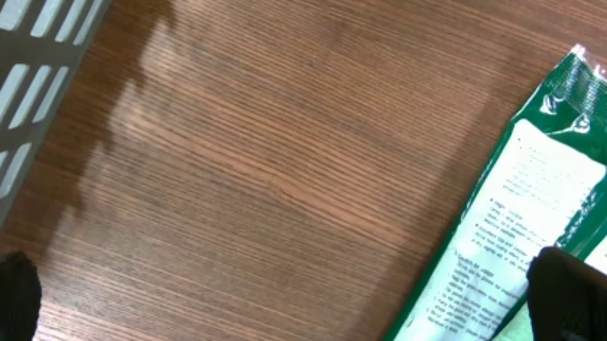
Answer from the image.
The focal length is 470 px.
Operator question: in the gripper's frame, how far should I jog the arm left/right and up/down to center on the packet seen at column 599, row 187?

16.5 cm right, 7.2 cm down

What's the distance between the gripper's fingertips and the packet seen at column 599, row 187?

22.3 cm

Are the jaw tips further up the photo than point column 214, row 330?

yes

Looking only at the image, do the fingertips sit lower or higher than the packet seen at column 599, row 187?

lower

